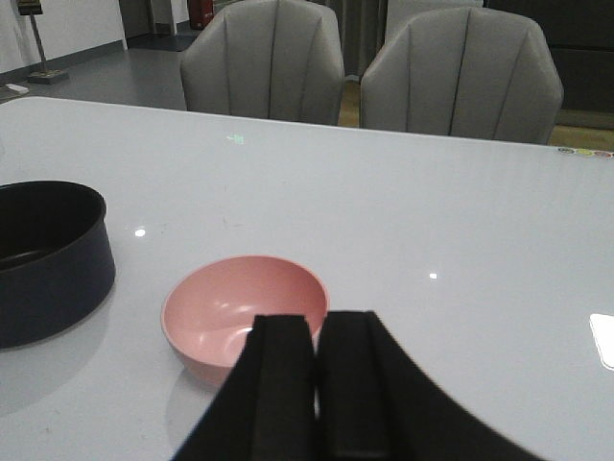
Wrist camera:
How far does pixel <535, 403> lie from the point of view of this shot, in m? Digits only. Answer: 0.372
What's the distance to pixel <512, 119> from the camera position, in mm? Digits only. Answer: 1173
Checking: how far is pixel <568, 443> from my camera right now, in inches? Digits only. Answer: 13.5
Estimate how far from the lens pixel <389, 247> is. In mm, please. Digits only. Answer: 557
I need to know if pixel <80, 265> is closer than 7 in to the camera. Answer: no
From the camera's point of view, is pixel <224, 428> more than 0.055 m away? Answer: yes
